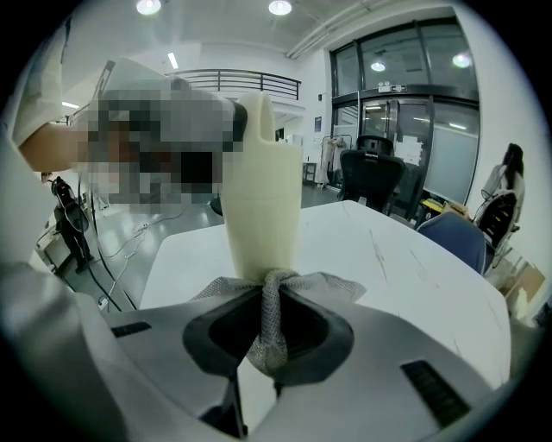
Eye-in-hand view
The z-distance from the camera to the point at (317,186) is 3.8 m.
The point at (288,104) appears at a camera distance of 3.2 m.
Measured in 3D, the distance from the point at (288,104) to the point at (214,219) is 4.0 m.
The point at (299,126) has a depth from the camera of 3.7 m.
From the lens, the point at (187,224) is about 2.0 m away.
